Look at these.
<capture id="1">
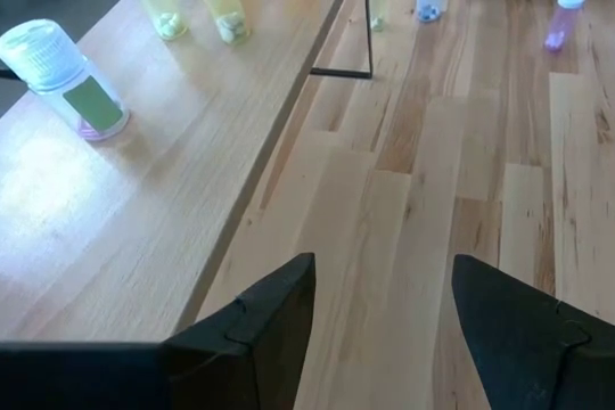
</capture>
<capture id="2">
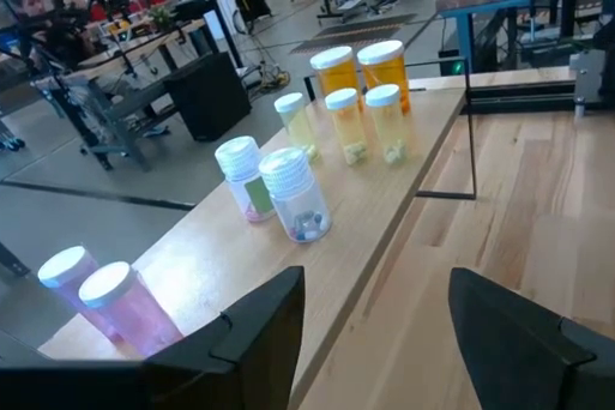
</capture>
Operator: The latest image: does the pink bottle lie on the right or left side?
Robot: Left.
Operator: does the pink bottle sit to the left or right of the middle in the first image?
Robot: Left.
